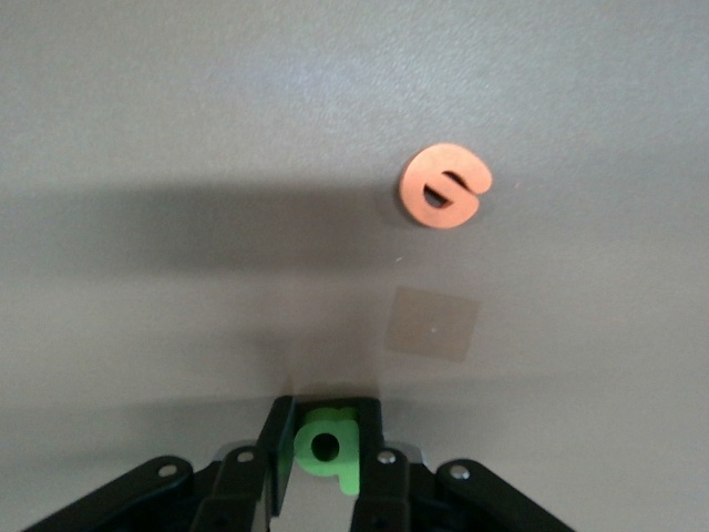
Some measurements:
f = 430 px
Prompt: Depth to the point at (424, 340), please.
(a) 0.289 meters
(b) 0.152 meters
Response: (b)

Prompt: Give an estimate of the distance between the point at (609, 319) and the point at (318, 308).
(a) 0.151 meters
(b) 0.103 meters
Response: (b)

Prompt: what depth is the point at (130, 293) at
(a) 1.082 meters
(b) 0.555 meters
(c) 0.146 meters
(d) 0.285 meters
Response: (c)

Prompt: For this image, determine the depth of the point at (318, 308).
(a) 0.288 meters
(b) 0.557 meters
(c) 0.148 meters
(d) 1.079 meters
Response: (c)

